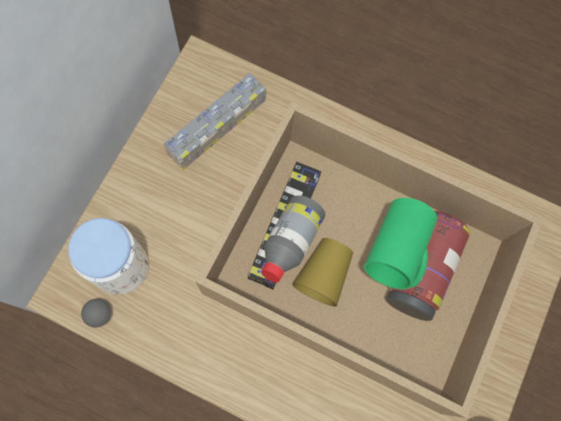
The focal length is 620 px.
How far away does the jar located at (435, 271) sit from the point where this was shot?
about 895 mm
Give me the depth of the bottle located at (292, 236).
about 871 mm
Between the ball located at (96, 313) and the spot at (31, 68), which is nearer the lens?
the spot at (31, 68)
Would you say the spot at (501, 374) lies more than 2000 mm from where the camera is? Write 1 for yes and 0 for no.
0
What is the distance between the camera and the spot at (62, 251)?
about 962 mm
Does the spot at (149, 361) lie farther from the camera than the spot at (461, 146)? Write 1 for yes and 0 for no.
0
